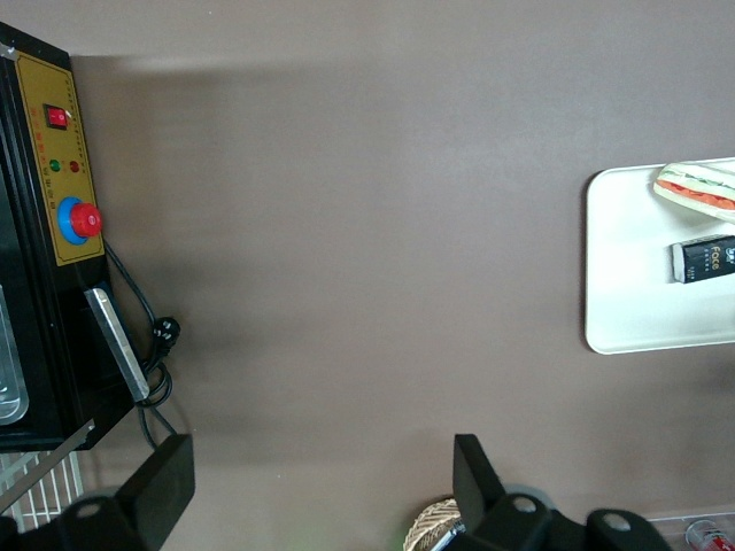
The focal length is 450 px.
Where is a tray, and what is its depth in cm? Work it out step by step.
Location: (639, 309)
Edges: (660, 165), (660, 348)
Span in pixels = 348 - 165 = 183 px
Physical span ≈ 25.0 cm
Distance from the camera = focal length · physical span / span in pixels = 450 · 25.0 / 183 = 61.5 cm
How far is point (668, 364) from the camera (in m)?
0.63
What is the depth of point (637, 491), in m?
0.67
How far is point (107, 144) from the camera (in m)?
0.55
